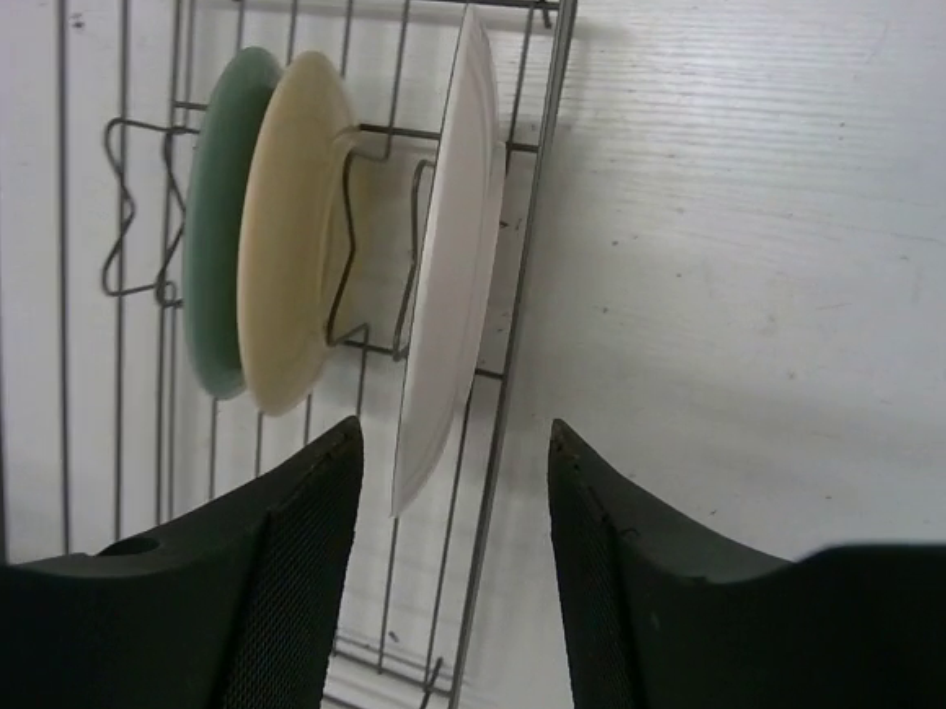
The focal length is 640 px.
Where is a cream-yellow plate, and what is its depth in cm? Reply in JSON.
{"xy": [307, 136], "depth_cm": 23.1}
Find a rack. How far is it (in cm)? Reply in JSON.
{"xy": [434, 677], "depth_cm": 39.2}
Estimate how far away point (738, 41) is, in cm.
28.0
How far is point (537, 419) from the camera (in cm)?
34.1
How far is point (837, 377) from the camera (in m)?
0.29
